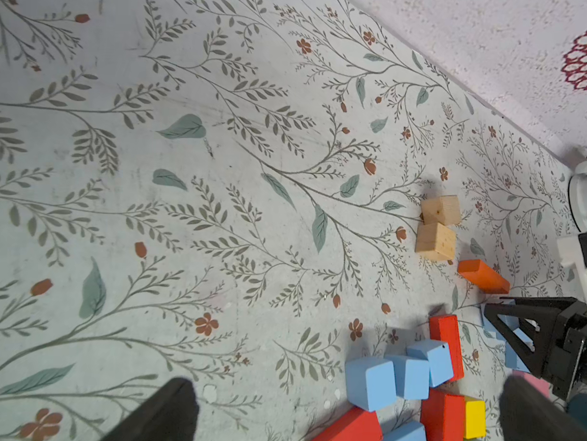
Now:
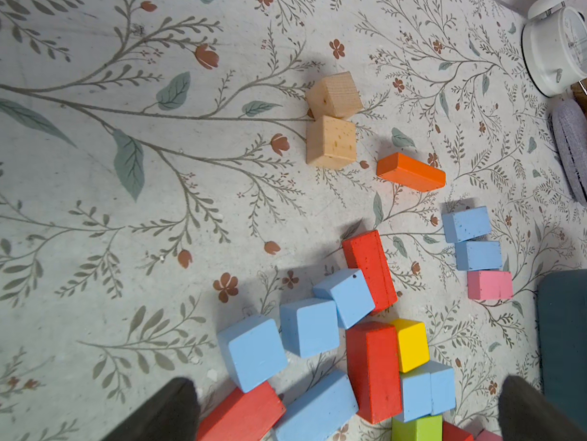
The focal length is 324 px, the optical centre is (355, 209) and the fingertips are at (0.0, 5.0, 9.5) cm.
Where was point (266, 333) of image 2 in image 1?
[386, 371]
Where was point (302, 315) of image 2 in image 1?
[408, 365]
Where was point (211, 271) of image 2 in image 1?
[349, 315]
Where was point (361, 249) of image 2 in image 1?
[444, 327]
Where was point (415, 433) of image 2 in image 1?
out of view
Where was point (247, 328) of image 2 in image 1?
[374, 363]
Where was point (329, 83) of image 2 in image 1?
[444, 201]
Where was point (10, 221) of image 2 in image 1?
[258, 250]
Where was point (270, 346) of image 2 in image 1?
[388, 382]
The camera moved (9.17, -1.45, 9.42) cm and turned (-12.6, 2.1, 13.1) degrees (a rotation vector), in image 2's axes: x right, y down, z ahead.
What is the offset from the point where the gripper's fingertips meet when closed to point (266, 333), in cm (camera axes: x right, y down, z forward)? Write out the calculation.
Same point in image 1: (386, 371)
Lens distortion: small
With the camera's turn undone = (386, 371) rotated by (12.6, -2.1, -13.1) degrees = (398, 281)
Parallax in x = 398 - 266 = 132 px
Pixels from centre = 398 - 355 = 43 px
Depth = (focal length × move right - pixels from centre × move ahead) / parallax = (324 × 9.17 - 43 × 9.42) / 132 = (2971.08 - 405.06) / 132 = 2566.02 / 132 = 19.4 cm
Right of the camera ≈ -5.3 cm
Down from the camera ≈ 6.9 cm
Offset = (right, down, depth) - fingertips = (-5.3, 6.9, 19.4) - (0.0, 5.0, 9.5) = (-5.3, 1.9, 9.9) cm
Is that point where the fingertips would close? no
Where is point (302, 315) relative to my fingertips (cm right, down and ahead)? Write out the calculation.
Same point in image 1: (408, 365)
Lens distortion: small
With the camera's turn undone = (408, 365) rotated by (12.6, -2.1, -13.1) degrees = (416, 271)
Parallax in x = 416 - 302 = 114 px
Pixels from centre = 416 - 355 = 61 px
Depth = (focal length × move right - pixels from centre × move ahead) / parallax = (324 × 9.17 - 61 × 9.42) / 114 = (2971.08 - 574.62) / 114 = 2396.46 / 114 = 21.0 cm
Right of the camera ≈ -3.4 cm
Down from the camera ≈ 6.4 cm
Offset = (right, down, depth) - fingertips = (-3.4, 6.4, 21.0) - (0.0, 5.0, 9.5) = (-3.4, 1.4, 11.5) cm
Is that point where the fingertips would close? no
